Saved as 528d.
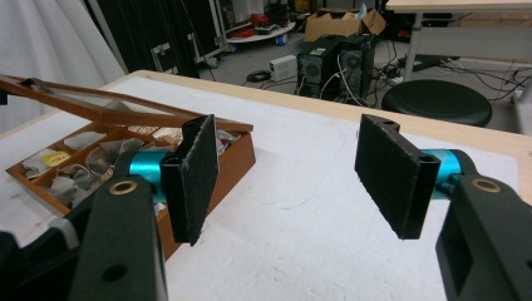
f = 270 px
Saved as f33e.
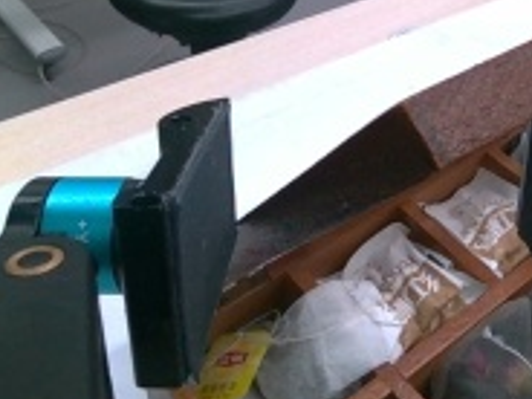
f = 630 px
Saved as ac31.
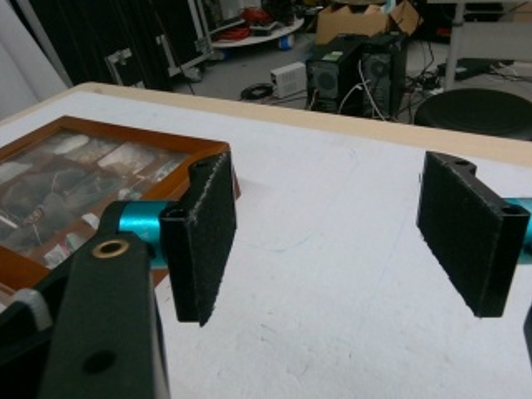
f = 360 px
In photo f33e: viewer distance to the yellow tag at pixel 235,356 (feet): 0.8
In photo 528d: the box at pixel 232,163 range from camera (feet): 1.1
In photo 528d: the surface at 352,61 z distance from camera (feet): 5.5
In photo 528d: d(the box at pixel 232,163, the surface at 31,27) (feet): 5.6
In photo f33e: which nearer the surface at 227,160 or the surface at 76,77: surface at 227,160
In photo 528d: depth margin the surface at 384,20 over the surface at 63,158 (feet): 7.1
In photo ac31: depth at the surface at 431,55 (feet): 7.6
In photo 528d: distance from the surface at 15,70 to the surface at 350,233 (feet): 6.1
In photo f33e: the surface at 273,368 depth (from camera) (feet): 0.8
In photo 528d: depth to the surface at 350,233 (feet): 0.9
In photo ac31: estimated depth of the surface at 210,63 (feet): 9.3
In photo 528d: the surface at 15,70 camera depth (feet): 4.6
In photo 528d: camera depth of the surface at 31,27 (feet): 4.6
